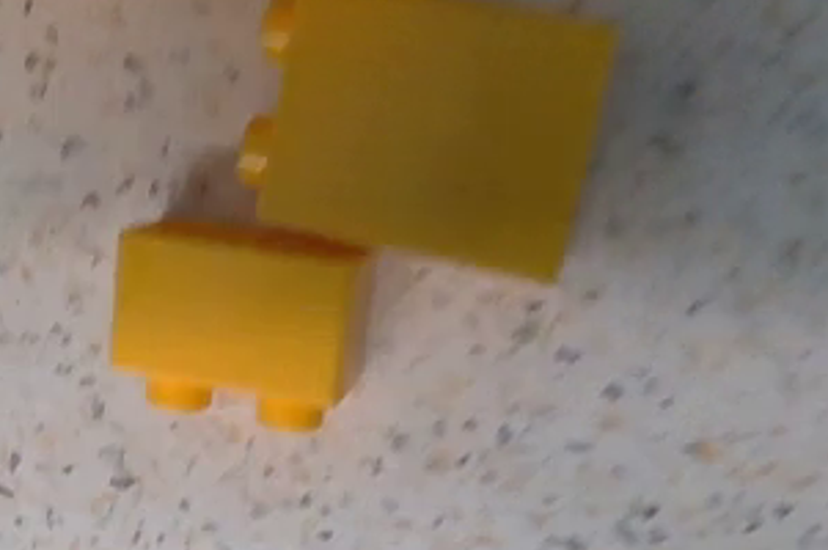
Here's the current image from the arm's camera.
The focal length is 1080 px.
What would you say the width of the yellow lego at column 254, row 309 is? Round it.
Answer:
2 centimetres
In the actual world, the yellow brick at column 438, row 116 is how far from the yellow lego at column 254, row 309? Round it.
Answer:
3 centimetres
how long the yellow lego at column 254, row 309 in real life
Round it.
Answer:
3 centimetres
